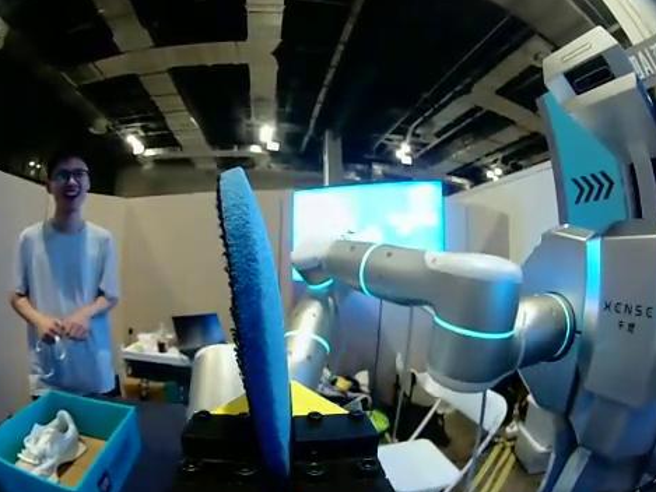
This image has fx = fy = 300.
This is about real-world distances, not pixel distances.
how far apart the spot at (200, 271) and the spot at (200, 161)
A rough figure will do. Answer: Measured point to point, the spot at (200, 271) and the spot at (200, 161) are 4.8 m apart.
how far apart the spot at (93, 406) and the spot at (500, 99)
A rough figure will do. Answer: Measured point to point, the spot at (93, 406) and the spot at (500, 99) are 5.8 m apart.
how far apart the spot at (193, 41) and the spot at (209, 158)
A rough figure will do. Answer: Measured point to point, the spot at (193, 41) and the spot at (209, 158) are 3.4 m apart.
